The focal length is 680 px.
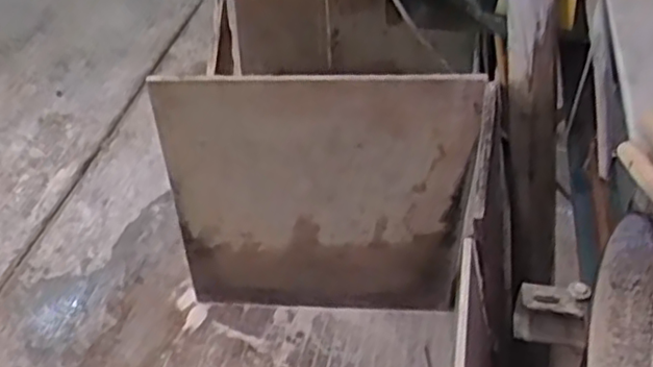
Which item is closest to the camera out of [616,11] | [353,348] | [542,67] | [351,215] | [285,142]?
[616,11]

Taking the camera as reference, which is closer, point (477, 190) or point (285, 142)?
point (477, 190)

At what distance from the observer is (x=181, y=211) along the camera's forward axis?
1.33 meters

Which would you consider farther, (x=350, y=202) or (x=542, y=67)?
(x=350, y=202)

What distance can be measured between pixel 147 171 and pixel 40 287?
395mm

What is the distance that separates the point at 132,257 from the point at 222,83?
0.69 metres

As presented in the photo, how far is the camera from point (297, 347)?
143.1 cm

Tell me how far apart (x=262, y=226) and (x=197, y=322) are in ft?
1.01

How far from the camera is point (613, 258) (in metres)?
0.84

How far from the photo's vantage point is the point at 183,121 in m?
1.16

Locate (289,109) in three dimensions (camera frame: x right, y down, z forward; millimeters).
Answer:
(-62, -121, 1117)

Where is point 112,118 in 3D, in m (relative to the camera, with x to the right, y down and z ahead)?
(-0.605, -0.185, 1.927)

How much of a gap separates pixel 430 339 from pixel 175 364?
53.0 centimetres

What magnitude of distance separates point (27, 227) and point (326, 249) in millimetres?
797

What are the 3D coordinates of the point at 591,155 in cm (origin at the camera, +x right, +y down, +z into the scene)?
(40.5, -4.2, 104.8)

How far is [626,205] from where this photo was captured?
1.07 m

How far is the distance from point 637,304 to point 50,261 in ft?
4.18

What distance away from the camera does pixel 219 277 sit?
1.42 meters

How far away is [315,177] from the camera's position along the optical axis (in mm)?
1234

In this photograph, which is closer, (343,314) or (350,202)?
(350,202)

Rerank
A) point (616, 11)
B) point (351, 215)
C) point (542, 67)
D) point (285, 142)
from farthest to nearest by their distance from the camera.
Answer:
point (351, 215)
point (285, 142)
point (542, 67)
point (616, 11)

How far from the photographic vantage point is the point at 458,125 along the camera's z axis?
1.14 metres

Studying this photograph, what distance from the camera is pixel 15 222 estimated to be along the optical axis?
168.4 centimetres
